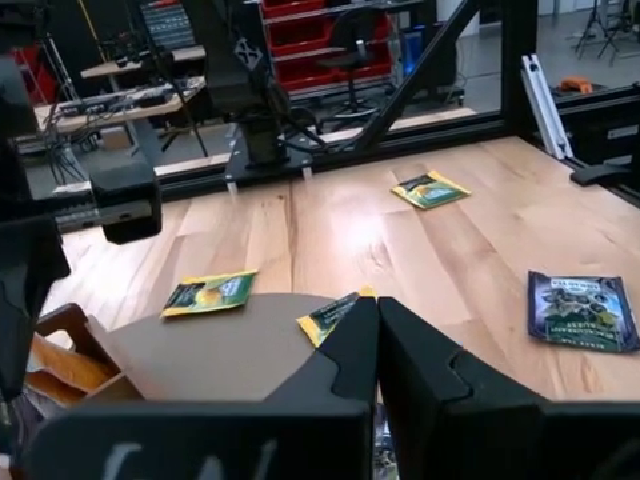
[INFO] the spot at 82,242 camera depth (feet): 2
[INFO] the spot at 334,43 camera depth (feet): 11
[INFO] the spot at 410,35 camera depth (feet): 11
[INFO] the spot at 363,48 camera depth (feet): 11
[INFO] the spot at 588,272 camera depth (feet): 1
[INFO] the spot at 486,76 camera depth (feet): 12
